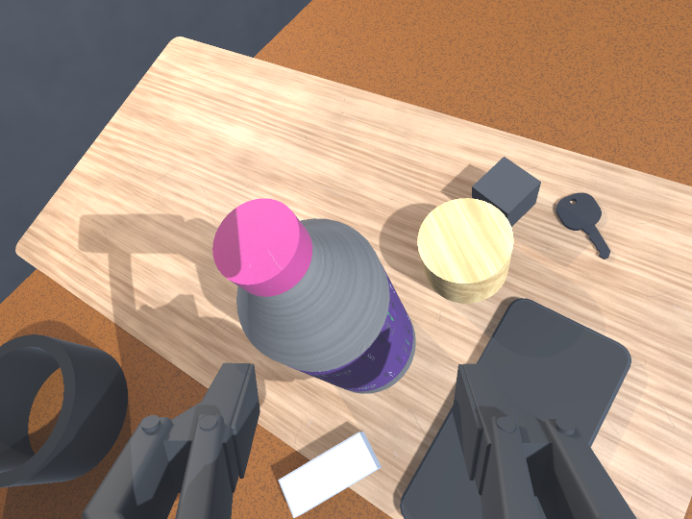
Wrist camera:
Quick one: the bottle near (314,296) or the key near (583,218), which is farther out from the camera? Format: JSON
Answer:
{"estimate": "key"}
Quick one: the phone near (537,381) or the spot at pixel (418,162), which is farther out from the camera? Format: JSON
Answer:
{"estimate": "spot at pixel (418,162)"}
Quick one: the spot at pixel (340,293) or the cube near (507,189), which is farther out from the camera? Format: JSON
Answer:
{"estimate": "cube near (507,189)"}
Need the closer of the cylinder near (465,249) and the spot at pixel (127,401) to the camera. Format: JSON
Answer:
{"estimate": "cylinder near (465,249)"}
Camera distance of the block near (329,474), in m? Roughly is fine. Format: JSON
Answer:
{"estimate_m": 0.26}
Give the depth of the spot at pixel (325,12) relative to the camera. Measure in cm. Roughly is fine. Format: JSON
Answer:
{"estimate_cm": 42}
